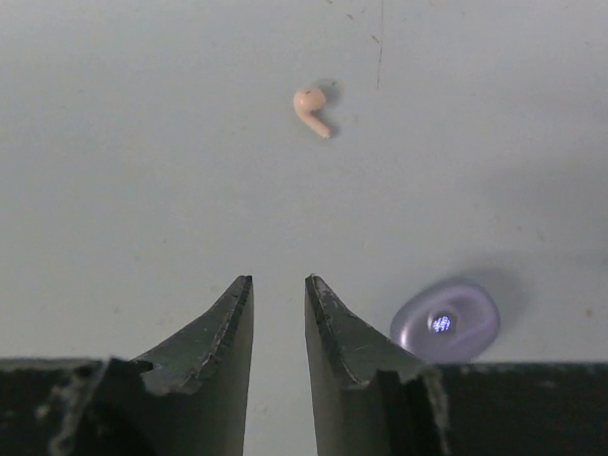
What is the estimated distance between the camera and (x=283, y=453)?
278 millimetres

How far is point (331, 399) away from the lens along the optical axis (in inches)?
3.35

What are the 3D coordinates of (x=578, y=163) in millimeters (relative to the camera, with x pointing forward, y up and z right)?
(271, 39, 165)

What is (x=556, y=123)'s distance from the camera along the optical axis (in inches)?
10.54

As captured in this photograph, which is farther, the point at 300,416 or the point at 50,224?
the point at 300,416

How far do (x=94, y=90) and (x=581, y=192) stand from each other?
29.8cm

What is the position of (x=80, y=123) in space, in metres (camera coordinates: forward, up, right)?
(0.252, 0.062, -0.133)

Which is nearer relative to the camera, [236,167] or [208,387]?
[208,387]

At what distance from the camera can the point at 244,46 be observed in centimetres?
25.3

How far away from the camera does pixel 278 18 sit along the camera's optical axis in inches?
9.96

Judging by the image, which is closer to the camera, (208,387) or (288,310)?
(208,387)

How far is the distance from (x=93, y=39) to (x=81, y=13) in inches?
0.62

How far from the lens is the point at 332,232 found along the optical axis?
10.49 inches

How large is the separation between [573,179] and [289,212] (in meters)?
0.173

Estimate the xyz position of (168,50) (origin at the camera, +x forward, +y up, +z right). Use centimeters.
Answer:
(25.1, 10.4, -7.9)

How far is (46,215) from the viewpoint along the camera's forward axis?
0.256 meters

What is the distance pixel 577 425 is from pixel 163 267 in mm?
254

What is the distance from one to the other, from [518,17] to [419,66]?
0.064 m

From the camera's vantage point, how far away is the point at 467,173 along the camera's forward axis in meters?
0.268

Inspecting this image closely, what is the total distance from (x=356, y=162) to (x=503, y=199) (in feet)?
0.303

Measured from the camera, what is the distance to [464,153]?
0.874 feet
